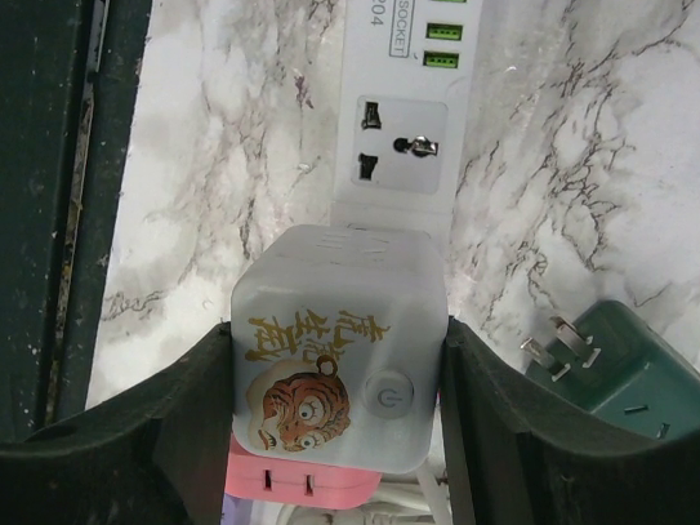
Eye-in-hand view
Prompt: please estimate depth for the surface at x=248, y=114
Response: 9.1 inches

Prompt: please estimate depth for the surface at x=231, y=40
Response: 8.8 inches

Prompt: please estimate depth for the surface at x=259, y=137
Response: 9.2 inches

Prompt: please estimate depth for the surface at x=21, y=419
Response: 12.4 inches

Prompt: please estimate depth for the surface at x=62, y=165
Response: 10.3 inches

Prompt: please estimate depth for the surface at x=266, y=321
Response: 5.2 inches

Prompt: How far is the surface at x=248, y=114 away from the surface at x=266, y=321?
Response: 5.2 inches

